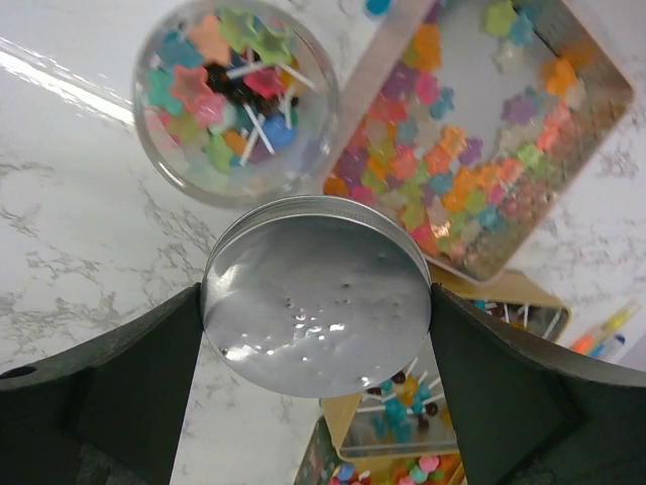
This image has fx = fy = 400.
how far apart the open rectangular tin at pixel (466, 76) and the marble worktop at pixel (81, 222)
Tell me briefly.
~28.0 cm
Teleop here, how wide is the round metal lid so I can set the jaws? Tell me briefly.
Probably around 8.2 cm.
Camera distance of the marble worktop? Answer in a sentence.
I'd say 25.4 cm.
